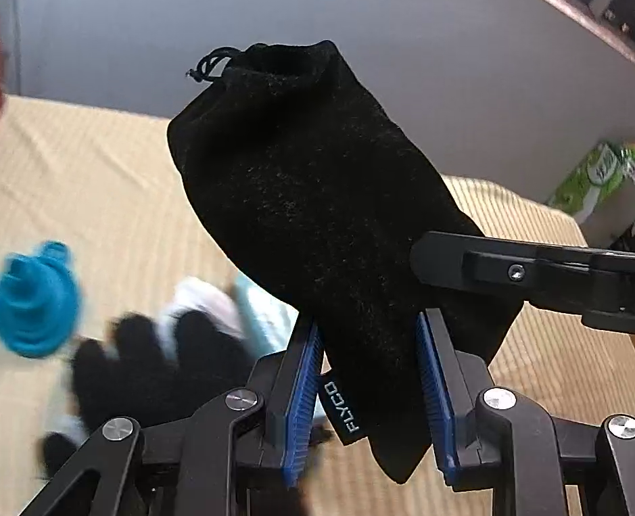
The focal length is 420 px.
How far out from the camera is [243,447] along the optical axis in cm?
7.5

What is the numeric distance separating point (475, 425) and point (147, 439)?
0.219 ft

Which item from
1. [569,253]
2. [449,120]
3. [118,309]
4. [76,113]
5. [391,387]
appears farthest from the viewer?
[449,120]

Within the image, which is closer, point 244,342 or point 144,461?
point 144,461

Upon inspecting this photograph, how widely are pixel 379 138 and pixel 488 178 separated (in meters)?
0.745

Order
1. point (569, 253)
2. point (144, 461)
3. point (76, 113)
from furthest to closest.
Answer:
point (76, 113)
point (569, 253)
point (144, 461)

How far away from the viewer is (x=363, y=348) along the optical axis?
0.115 metres

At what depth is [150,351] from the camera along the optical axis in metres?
0.209

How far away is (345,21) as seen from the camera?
19.91 inches

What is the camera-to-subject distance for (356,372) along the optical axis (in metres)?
0.118

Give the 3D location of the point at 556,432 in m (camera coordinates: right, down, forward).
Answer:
(0.047, 0.037, 0.069)

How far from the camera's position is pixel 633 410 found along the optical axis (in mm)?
309

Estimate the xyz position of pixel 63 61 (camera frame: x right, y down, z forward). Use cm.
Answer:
(-40.1, -28.0, 49.8)

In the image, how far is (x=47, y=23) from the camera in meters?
0.442

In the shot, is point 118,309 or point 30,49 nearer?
point 118,309

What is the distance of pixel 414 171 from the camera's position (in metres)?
0.142

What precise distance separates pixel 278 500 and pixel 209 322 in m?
0.105

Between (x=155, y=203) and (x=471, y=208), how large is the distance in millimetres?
297

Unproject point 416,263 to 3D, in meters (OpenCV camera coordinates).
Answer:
(0.031, 0.002, 0.129)

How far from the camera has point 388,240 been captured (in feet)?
0.423

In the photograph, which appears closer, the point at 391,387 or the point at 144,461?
the point at 144,461

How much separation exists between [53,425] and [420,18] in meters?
0.610

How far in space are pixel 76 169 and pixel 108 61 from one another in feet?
1.191
